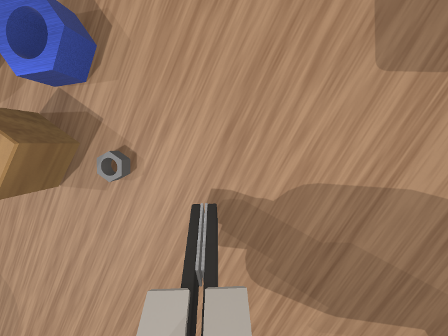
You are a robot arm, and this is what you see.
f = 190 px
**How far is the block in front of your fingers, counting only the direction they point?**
1.5 centimeters

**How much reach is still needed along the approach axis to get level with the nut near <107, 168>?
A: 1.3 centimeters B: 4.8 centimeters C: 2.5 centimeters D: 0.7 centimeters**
C: 2.5 centimeters

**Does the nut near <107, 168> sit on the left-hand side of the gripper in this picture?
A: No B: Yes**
B: Yes

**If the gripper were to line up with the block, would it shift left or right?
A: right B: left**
B: left

